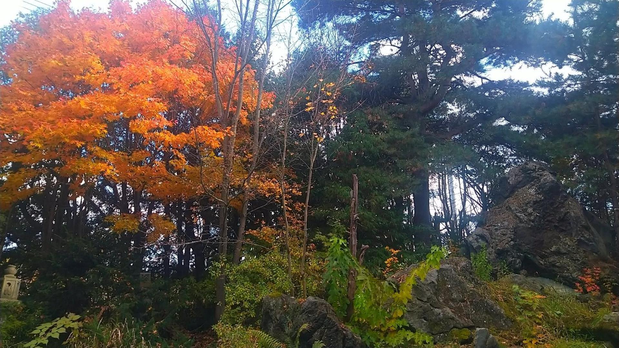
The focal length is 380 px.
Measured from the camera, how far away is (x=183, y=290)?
7996 mm

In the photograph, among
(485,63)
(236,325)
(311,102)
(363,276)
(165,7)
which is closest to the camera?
(363,276)

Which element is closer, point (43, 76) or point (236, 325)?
point (236, 325)

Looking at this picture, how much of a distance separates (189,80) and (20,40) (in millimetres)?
3879

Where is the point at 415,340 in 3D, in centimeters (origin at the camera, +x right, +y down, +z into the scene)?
(140, 221, 499)

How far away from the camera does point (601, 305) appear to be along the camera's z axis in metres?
6.76

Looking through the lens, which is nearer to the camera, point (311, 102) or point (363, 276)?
point (363, 276)

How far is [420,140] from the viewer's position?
10445 mm

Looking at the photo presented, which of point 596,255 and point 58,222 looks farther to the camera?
point 58,222

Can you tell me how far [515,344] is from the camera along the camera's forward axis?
534 centimetres

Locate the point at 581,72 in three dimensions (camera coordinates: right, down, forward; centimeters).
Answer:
(727, -272, 1008)

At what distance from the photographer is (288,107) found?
26.0 feet

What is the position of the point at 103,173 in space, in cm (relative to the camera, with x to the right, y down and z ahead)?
(-440, -2, 805)

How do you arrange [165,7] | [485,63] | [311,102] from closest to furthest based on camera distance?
[311,102]
[165,7]
[485,63]

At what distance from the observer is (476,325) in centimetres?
574

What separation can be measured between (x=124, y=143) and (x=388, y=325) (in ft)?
25.1

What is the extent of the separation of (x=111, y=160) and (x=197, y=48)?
3643 mm

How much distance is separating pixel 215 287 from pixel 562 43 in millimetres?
10813

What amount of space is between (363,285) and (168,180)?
5351 millimetres

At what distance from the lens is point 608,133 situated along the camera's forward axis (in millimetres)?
8797

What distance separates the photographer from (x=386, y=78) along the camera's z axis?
11148 mm

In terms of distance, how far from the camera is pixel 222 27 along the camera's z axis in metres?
9.34

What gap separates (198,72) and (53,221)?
6.36 metres
